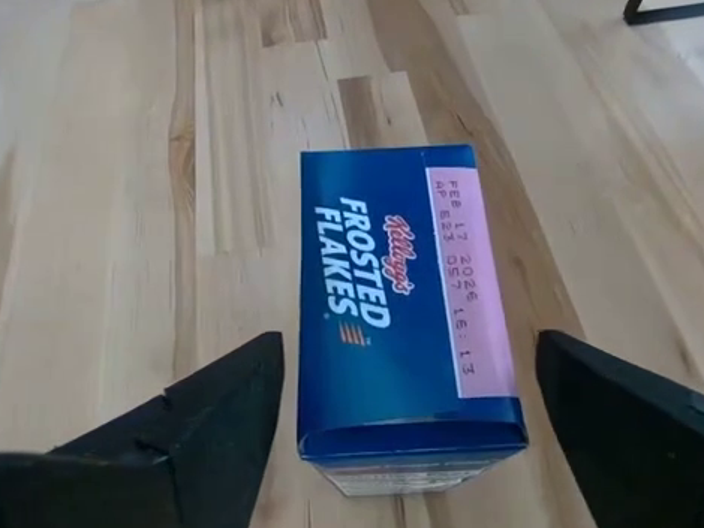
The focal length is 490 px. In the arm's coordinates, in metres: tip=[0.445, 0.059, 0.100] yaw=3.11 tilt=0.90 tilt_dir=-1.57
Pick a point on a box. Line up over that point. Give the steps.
Box: pixel (409, 406)
Going straight down, the gripper lands at: (417, 348)
Gap right in the image ~ -0.003 m
Gap up in the image ~ -0.017 m
Image right, in the arm's axes = (cos(yaw), sin(yaw)) = (cos(3.11), sin(3.11)) = (-1.000, 0.032)
Image up, in the arm's axes = (-sin(yaw), cos(yaw)) = (-0.032, -1.000)
Move = gap right * image right + gap up * image up = -0.003 * (-1.000, 0.032) + (-0.017) * (-0.032, -1.000) = (0.004, 0.017) m
Target = tip + move = (0.445, 0.059) + (0.004, 0.017) = (0.449, 0.076) m
Length of the move = sqrt(0.004**2 + 0.017**2) = 0.017 m
Lined up before moving (within 0.02 m)? 0.017 < 0.02, so yes
